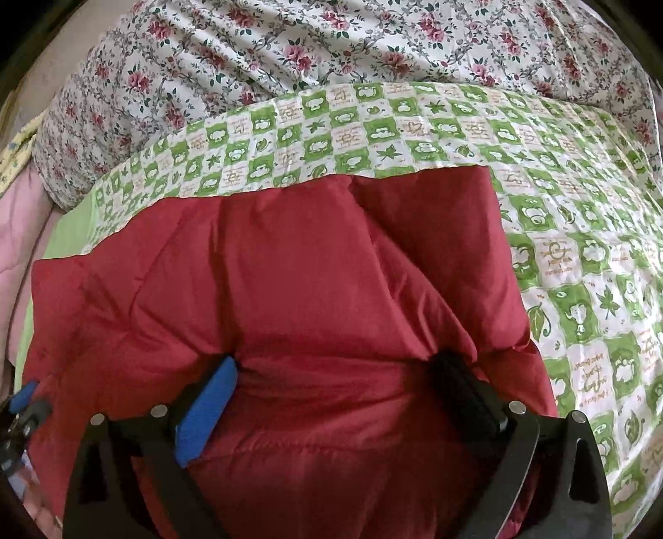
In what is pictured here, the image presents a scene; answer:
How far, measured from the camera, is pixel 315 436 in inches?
3.36

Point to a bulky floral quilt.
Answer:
(331, 42)

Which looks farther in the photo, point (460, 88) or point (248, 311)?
point (460, 88)

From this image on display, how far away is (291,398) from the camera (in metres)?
0.098

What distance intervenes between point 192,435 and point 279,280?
6.9 centimetres

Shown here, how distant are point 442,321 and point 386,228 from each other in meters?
0.047

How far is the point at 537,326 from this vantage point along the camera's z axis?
123 mm

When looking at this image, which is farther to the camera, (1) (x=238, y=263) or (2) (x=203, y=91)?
(2) (x=203, y=91)

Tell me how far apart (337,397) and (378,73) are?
41.6cm

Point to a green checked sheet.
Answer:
(580, 248)

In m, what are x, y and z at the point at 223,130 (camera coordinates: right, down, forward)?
(-0.177, -0.242, 0.321)

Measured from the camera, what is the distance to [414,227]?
10.5 cm

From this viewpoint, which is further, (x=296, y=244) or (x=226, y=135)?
(x=226, y=135)

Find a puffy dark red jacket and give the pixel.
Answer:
(289, 270)

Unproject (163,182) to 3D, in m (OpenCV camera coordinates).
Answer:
(-0.295, -0.174, 0.340)

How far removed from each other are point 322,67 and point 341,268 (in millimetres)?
367

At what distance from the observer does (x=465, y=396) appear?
0.074 metres

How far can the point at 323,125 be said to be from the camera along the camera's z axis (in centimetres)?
29.0

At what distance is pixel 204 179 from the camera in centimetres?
31.4

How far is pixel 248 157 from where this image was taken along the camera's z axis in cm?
31.2
